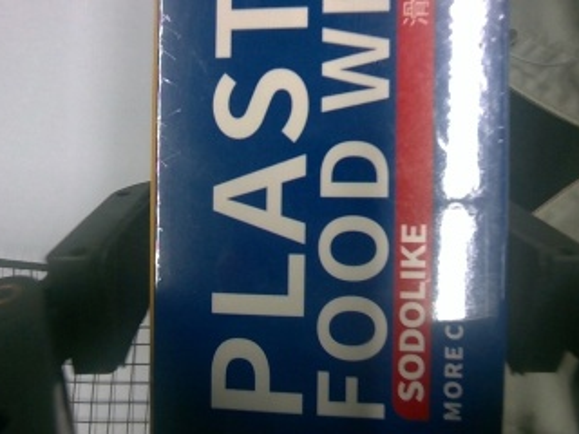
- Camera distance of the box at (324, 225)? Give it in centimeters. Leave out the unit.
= 7.2
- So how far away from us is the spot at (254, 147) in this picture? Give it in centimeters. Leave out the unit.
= 7.3
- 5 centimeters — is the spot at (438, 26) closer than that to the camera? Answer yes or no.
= No
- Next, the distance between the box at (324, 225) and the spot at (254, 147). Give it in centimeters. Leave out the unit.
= 1.9
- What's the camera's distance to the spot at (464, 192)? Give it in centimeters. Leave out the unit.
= 7.1
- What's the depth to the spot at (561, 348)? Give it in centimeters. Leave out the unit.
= 7.9
